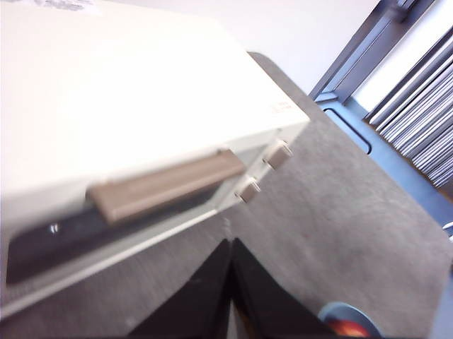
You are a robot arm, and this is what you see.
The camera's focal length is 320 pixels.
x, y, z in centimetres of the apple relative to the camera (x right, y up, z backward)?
(13.7, -19.5, -39.7)

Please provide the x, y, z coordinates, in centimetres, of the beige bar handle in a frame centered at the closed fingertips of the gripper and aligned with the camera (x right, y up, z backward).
(-7.1, 1.0, -8.3)

